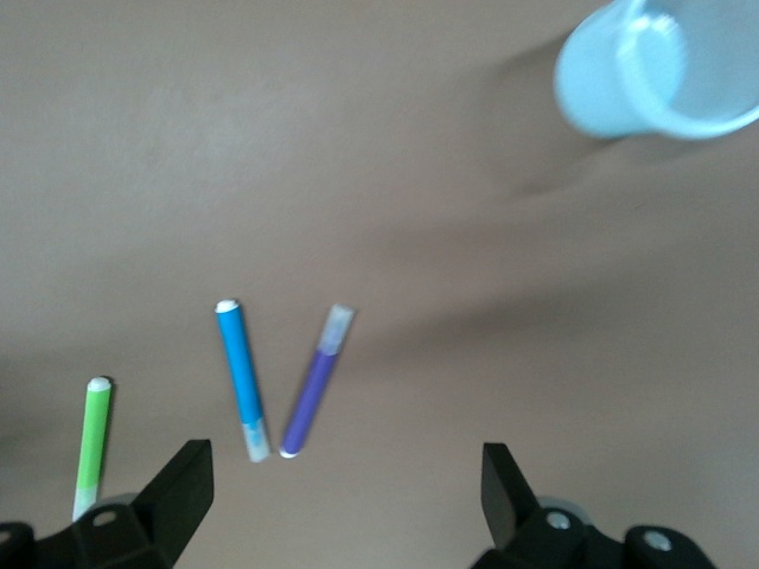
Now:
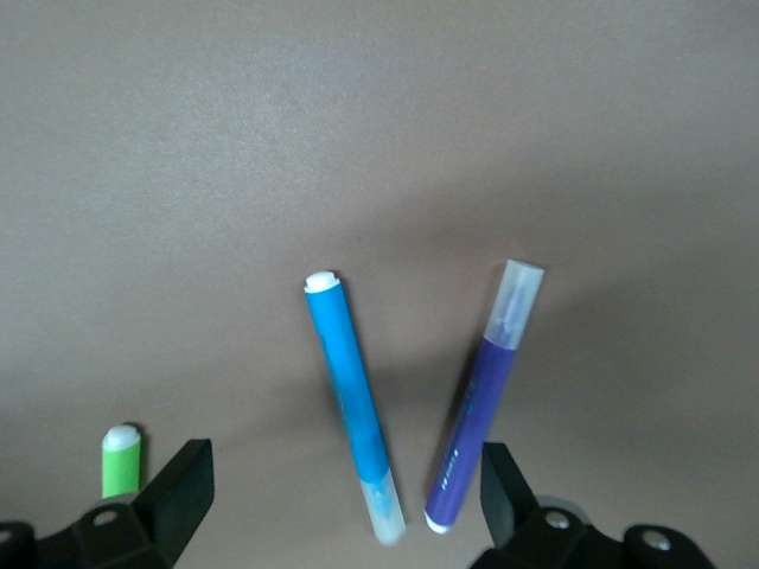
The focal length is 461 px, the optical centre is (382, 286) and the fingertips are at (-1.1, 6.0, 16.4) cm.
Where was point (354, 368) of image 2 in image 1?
[242, 360]
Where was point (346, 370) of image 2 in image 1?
[237, 358]
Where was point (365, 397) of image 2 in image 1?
[248, 376]
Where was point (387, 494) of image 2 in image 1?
[258, 432]
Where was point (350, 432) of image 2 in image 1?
[238, 393]
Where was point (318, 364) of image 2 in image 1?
[219, 347]
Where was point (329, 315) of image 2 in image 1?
[229, 327]
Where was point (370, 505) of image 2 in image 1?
[247, 437]
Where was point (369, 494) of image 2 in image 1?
[246, 431]
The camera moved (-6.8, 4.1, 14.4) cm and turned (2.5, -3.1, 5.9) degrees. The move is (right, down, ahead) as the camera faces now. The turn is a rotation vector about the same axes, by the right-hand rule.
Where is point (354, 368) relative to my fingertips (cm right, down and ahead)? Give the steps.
In image 1: (242, 360)
Lens distortion: small
Corrected for the turn = (242, 360) rotated by (-2.5, 3.1, -5.9) degrees = (277, 392)
Shift in x = 277 − 354 = -77 px
Pixels from centre = 277 − 382 = -105 px
Depth = (focal length × move right − pixels from centre × move ahead) / shift = (461 × (-6.8) − (-105) × 14.4) / (-77) = (-3134.8 − (-1512)) / (-77) = -1622.8 / (-77) = 21.1 cm
Right of the camera = (x − centre x) × depth / focal length = (354 − 382) × 21.1 / 461 = -1.3 cm
Down from the camera = (y − centre y) × depth / focal length = (368 − 286) × 21.1 / 461 = 3.8 cm
Offset = (right, down, depth) − fingertips = (-1.3, 3.8, 21.1) − (-1.1, 6.0, 16.4) = (-0.2, -2.2, 4.7) cm
Would closing now pinch that exact spot? no
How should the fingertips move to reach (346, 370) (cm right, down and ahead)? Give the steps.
In image 1: (237, 358)
Lens distortion: small
Corrected for the turn = (237, 358) rotated by (-2.5, 3.1, -5.9) degrees = (272, 391)
Shift in x = 272 − 346 = -74 px
Pixels from centre = 272 − 382 = -110 px
Depth = (focal length × move right − pixels from centre × move ahead) / shift = (461 × (-6.8) − (-110) × 14.4) / (-74) = (-3134.8 − (-1584)) / (-74) = -1550.8 / (-74) = 21.0 cm
Right of the camera = (x − centre x) × depth / focal length = (346 − 382) × 21.0 / 461 = -1.6 cm
Down from the camera = (y − centre y) × depth / focal length = (370 − 286) × 21.0 / 461 = 3.8 cm
Offset = (right, down, depth) − fingertips = (-1.6, 3.8, 21.0) − (-1.1, 6.0, 16.4) = (-0.5, -2.2, 4.6) cm
Would closing now pinch that exact spot? no
